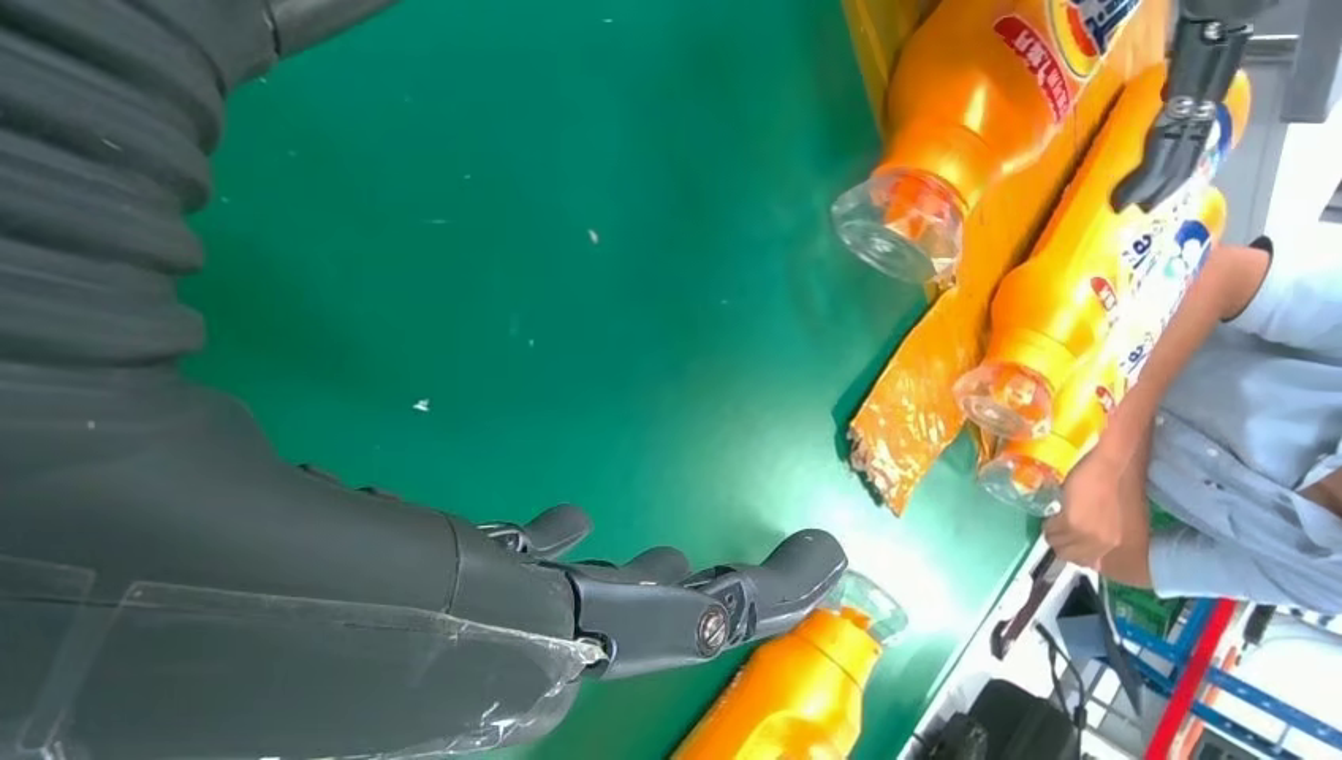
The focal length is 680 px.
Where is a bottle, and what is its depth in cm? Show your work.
Location: (1004, 56)
Edge pixels: (897, 64), (1038, 153)
Size in the image = sqrt((1038 - 897)^2 + (153 - 64)^2) = 167 px
True size ≈ 7.4 cm
Distance = focal length * true size / size in the image = 680 * 7.4 / 167 = 30.1 cm
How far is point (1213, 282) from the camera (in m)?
0.629
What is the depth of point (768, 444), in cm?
34.9
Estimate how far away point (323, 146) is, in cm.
18.1
